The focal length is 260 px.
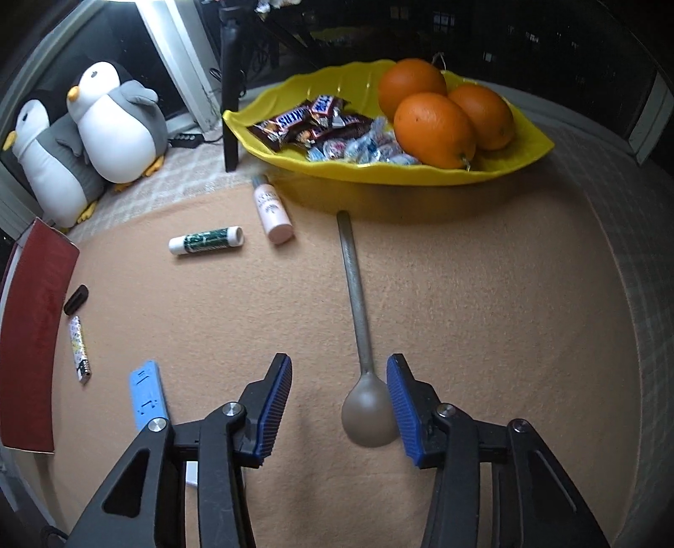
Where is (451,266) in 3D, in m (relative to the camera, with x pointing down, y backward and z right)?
(-0.019, -0.172, 0.080)

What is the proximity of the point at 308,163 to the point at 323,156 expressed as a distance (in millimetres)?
57

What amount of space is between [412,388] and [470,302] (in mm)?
98

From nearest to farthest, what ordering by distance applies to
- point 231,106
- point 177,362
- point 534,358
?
point 534,358, point 177,362, point 231,106

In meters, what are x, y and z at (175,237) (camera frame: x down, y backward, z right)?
(-0.054, -0.213, -0.160)

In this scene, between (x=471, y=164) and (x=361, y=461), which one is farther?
(x=471, y=164)

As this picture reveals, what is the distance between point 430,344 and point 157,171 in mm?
393

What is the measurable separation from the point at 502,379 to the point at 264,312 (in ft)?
0.551

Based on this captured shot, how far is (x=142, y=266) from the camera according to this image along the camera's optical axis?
206mm

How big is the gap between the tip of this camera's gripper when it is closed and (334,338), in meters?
0.034

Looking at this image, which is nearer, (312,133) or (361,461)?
(361,461)

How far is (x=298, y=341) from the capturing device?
16.4cm

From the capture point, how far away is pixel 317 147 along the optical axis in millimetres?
206

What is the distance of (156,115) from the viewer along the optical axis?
0.228 meters

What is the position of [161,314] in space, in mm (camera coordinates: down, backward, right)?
(19, -183, -151)

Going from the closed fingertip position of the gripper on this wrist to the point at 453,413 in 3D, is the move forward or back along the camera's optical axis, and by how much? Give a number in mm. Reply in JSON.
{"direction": "back", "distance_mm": 56}

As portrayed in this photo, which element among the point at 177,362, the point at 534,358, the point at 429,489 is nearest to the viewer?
the point at 429,489

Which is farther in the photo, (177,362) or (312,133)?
(312,133)

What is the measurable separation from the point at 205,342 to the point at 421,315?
6.01 inches

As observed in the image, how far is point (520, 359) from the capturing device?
141 millimetres

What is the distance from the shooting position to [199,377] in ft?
0.528

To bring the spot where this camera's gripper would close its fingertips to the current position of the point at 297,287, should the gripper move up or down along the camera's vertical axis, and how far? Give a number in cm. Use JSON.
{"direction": "up", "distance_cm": 4.0}

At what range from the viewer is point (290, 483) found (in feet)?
0.426

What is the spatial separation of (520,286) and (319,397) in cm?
16.3

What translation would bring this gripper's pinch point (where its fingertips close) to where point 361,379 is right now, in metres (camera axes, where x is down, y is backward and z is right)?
(0.016, -0.021, 0.013)

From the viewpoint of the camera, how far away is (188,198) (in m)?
0.232

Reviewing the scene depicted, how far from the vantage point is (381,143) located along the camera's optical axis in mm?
188
